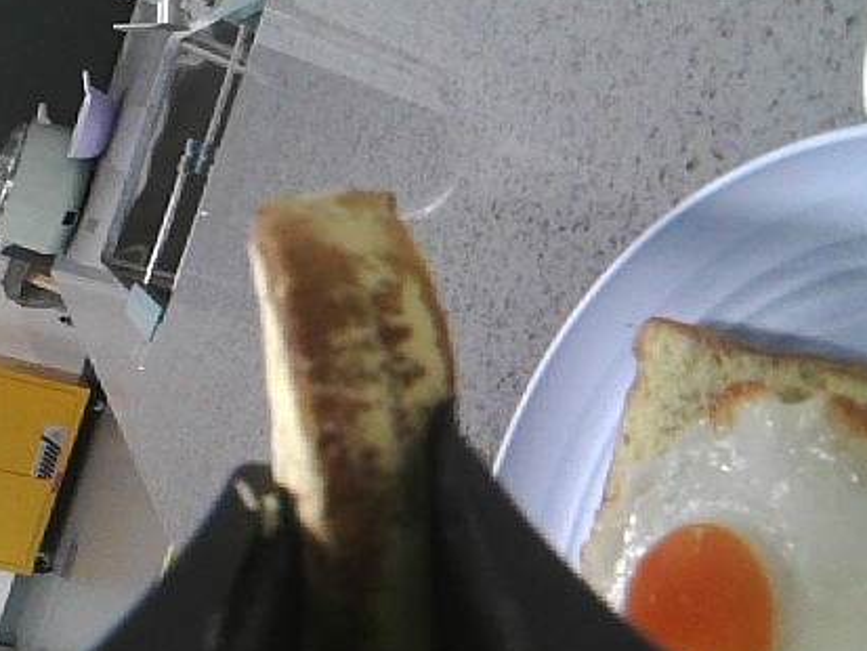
Q1. How far should you strafe to line up with the round pale blue plate located at x=861, y=242?
A1. right: 4.4 inches

Q2. How far does the round pale blue plate located at x=861, y=242 lie from the point of view of this shot?
A2. around 9.1 inches

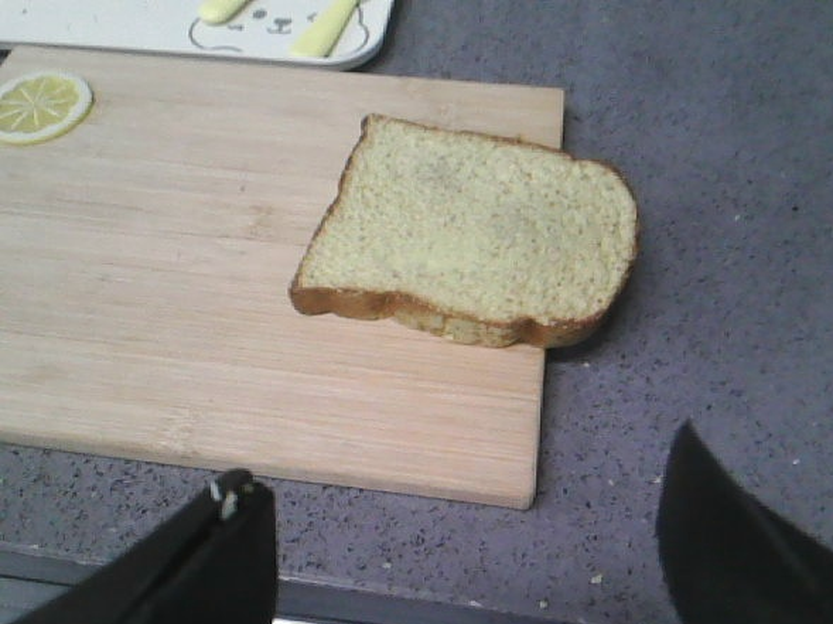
Q3. How far should you strafe to line up with the lemon located at x=45, y=102?
A3. left: 8.9 inches

Q4. How far does the lemon located at x=45, y=102 lie from the point of view of this shot?
A4. around 15.2 inches

